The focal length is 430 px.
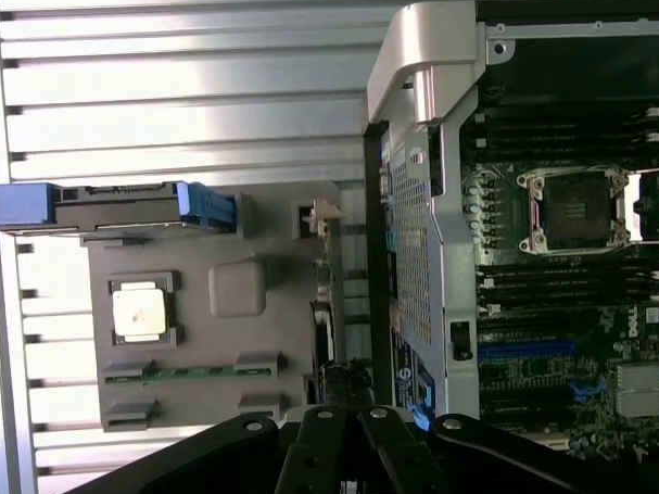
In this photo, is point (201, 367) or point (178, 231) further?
point (201, 367)

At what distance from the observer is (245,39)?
372 millimetres

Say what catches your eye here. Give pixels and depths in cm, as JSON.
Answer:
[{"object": "gpu", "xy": [325, 313], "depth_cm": 30.2}, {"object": "holder", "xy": [212, 343], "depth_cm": 37.0}]

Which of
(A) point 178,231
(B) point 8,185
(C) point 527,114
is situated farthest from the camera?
(C) point 527,114

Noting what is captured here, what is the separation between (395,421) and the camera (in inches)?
4.12

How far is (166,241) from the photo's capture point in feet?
1.202

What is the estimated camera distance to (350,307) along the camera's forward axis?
14.92 inches

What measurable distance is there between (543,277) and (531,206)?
61 millimetres

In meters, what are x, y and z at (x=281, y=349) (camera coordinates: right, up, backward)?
(-0.042, -0.089, -0.373)

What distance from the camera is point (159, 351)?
1.210 ft

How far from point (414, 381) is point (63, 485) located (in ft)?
1.073

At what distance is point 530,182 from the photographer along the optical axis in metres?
0.362

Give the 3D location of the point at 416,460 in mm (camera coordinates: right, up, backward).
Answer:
(17, -42, -84)

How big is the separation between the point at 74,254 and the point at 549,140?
42.3 centimetres

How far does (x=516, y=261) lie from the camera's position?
0.367 metres

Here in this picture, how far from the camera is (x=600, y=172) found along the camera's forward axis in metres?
0.366

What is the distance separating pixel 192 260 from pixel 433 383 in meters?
0.229

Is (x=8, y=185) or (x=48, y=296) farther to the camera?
(x=48, y=296)
